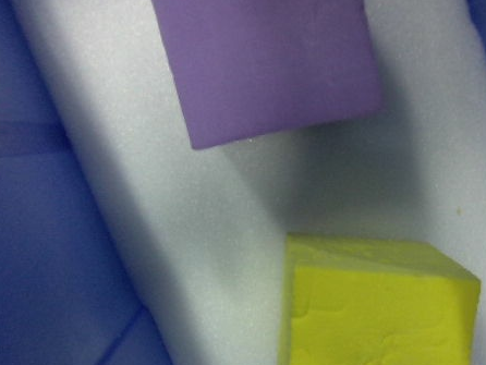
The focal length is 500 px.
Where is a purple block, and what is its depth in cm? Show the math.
Position in the image: (263, 44)
Endpoints: (168, 56), (365, 15)
Size in the image = √((365 - 168)² + (56 - 15)²) = 201 px
Actual size ≈ 5.6 cm
Depth = focal length × actual size / size in the image = 500 × 5.6 / 201 = 13.9 cm
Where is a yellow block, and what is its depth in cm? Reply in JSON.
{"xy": [376, 342], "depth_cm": 15.9}
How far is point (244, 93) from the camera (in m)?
0.142
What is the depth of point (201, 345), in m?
0.214
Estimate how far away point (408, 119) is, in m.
0.205
